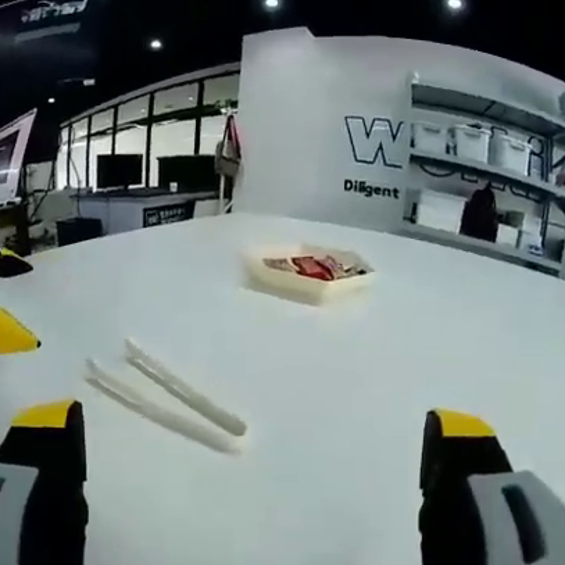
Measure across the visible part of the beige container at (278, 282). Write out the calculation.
Real span ≈ 19.4 cm
Opposite edges: (246, 264), (368, 284)
Span in the image = sqrt((368 - 246)^2 + (284 - 264)^2) = 124 px
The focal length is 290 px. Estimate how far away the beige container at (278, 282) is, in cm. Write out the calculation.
Depth = focal length * real span / span in the image = 290 * 19.4 / 124 = 45.4 cm
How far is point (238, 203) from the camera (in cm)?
296.6
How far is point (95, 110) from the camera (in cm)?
421.7
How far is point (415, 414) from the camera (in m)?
0.20
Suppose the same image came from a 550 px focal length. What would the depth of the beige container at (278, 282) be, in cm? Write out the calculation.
Depth = focal length * real span / span in the image = 550 * 19.4 / 124 = 86.0 cm
